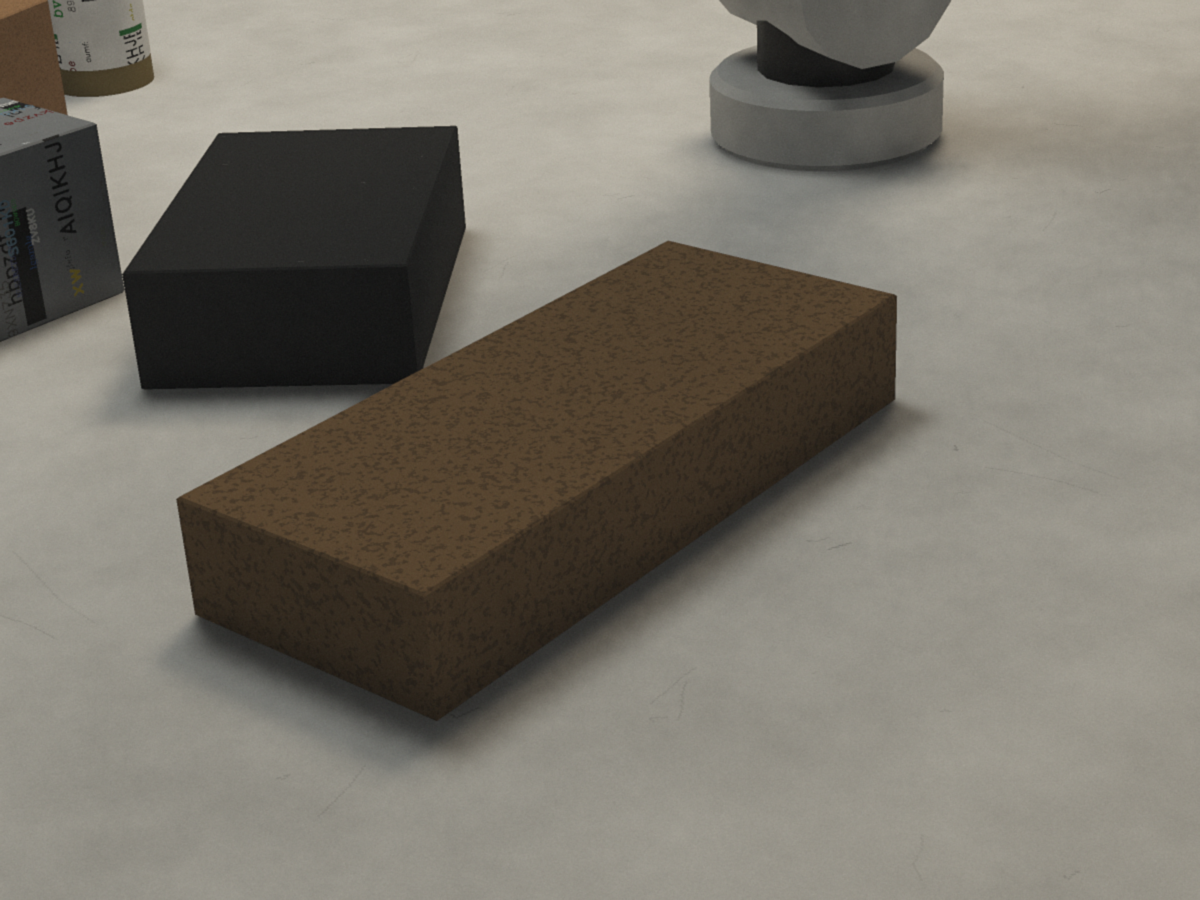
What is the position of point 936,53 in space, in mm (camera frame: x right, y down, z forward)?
(187, -220, 1139)

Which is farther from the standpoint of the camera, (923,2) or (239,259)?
(923,2)

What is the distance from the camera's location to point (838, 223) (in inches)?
35.99

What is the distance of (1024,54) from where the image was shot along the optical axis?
3.704ft

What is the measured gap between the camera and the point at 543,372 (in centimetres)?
68.7

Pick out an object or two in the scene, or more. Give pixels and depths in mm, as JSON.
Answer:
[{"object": "box", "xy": [535, 471], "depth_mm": 623}]

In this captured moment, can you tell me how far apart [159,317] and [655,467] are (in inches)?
9.39

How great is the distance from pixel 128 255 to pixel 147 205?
6.5 centimetres

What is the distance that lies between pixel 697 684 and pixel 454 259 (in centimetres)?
34.6

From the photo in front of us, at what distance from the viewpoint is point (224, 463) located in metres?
0.733

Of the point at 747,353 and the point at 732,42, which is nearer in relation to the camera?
the point at 747,353

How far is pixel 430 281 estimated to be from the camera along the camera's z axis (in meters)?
0.819

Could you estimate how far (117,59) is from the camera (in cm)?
113.8

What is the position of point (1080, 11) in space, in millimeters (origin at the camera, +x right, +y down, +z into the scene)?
(281, -257, 1200)

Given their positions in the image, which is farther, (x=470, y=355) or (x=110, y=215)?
(x=110, y=215)

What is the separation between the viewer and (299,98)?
1122 millimetres

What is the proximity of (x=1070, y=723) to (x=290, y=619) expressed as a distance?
22.7cm

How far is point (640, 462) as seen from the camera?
62.9 cm
